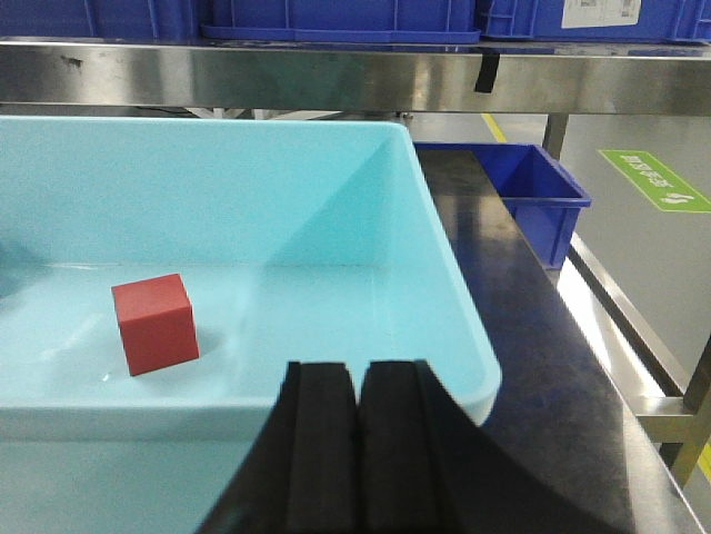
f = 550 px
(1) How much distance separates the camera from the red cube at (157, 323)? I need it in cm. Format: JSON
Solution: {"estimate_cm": 27.3}
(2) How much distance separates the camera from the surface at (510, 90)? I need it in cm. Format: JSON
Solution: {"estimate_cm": 55.4}
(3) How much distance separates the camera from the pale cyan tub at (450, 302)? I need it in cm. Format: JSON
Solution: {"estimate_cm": 19.4}
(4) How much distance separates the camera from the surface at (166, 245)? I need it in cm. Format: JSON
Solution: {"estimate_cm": 37.2}
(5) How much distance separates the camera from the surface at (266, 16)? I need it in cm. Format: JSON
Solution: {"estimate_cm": 69.2}
